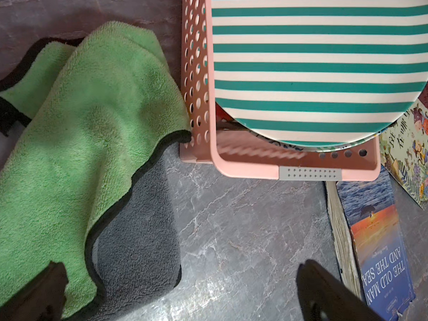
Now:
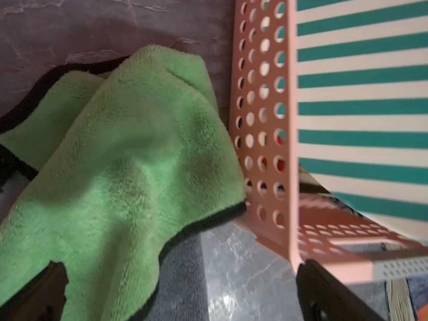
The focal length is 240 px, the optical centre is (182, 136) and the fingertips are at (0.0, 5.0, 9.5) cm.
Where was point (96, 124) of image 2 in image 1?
[74, 74]
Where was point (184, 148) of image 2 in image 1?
[144, 97]
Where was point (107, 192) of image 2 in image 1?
[87, 130]
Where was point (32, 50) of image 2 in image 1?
[21, 33]
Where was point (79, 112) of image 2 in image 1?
[61, 68]
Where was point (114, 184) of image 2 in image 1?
[92, 123]
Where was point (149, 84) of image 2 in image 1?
[111, 46]
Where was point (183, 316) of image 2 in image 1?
[156, 224]
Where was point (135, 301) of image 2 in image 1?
[113, 196]
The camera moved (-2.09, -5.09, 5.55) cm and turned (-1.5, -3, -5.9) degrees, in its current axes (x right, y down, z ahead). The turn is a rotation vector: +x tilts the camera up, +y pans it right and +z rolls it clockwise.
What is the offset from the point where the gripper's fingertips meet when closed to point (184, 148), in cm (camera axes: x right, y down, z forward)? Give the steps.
In image 1: (144, 97)
Lens distortion: small
With the camera's turn undone = (144, 97) rotated by (1.5, 3, 5.9) degrees = (161, 88)
Parallax in y = 88 - 148 = -60 px
Pixels from centre = 88 - 136 = -48 px
Depth = (focal length * move down - pixels from centre * move ahead) / parallax = (240 * (-5.09) - (-48) * 5.55) / (-60) = (-1221.6 - (-266.4)) / (-60) = -955.2 / (-60) = 15.9 cm
Right of the camera = (x - centre x) * depth / focal length = (184 - 182) * 15.9 / 240 = 0.1 cm
Down from the camera = (y - centre y) * depth / focal length = (148 - 136) * 15.9 / 240 = 0.8 cm
From the fingertips = (right, down, depth) - fingertips = (0.1, 0.8, 15.9) - (0.0, 5.0, 9.5) = (0.1, -4.2, 6.4) cm
Between the fingers? no
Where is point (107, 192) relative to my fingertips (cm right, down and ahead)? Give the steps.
In image 1: (87, 130)
Lens distortion: small
With the camera's turn undone = (87, 130) rotated by (1.5, 3, 5.9) degrees = (103, 115)
Parallax in y = 115 - 192 = -77 px
Pixels from centre = 115 - 136 = -21 px
Depth = (focal length * move down - pixels from centre * move ahead) / parallax = (240 * (-5.09) - (-21) * 5.55) / (-77) = (-1221.6 - (-116.55)) / (-77) = -1105.05 / (-77) = 14.4 cm
Right of the camera ≈ -4.5 cm
Down from the camera ≈ 3.1 cm
From the fingertips = (right, down, depth) - fingertips = (-4.5, 3.1, 14.4) - (0.0, 5.0, 9.5) = (-4.5, -1.9, 4.9) cm
Between the fingers? no
